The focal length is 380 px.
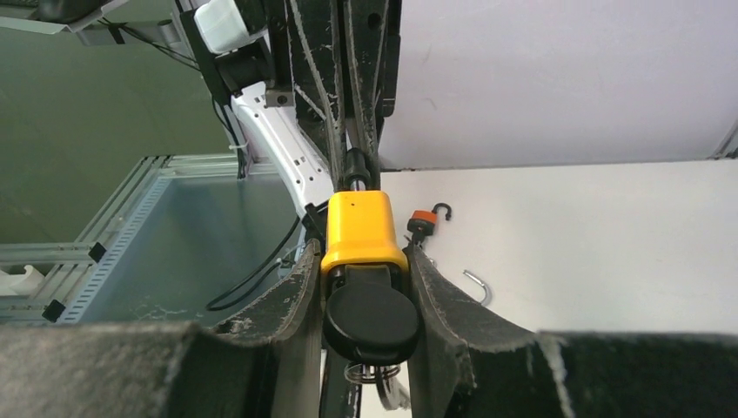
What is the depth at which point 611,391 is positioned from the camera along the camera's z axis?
31mm

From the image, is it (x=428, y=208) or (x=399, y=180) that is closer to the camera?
(x=428, y=208)

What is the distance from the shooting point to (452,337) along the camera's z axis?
6.9 cm

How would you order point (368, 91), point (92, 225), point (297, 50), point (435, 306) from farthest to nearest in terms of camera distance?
point (92, 225)
point (297, 50)
point (368, 91)
point (435, 306)

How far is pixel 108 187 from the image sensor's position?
1.728 metres

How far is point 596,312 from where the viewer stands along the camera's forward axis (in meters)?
0.524

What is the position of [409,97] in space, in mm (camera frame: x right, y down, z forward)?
(74, -222, 743)

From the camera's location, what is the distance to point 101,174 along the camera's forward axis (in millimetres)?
1702

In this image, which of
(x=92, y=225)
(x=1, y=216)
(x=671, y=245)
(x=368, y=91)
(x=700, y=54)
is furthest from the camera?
(x=1, y=216)

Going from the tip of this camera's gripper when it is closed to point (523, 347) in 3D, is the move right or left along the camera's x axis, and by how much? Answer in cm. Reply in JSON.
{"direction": "right", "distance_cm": 1.8}

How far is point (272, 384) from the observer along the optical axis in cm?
6.3

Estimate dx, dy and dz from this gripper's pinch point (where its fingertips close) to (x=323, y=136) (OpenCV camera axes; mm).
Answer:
(-24, -55, 49)

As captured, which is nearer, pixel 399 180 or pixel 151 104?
pixel 399 180

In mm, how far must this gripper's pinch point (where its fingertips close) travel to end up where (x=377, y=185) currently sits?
33

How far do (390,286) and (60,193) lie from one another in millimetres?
2018

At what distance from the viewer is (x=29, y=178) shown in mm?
1527

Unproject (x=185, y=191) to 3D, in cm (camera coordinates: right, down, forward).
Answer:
(-40.3, -3.9, 80.7)

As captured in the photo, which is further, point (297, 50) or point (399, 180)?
point (399, 180)

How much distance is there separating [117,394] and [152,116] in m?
1.805

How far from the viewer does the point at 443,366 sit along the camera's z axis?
2.86 inches

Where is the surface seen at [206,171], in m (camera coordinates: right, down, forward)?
(-0.374, -0.084, 0.845)

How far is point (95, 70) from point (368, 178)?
172.1 centimetres

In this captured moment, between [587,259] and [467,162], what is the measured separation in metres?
0.337

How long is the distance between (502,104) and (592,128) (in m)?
0.197

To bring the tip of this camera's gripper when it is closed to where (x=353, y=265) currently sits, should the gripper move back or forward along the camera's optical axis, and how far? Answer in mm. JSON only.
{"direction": "back", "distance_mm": 36}

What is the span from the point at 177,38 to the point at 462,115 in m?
0.548

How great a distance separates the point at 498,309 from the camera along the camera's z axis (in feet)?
1.777
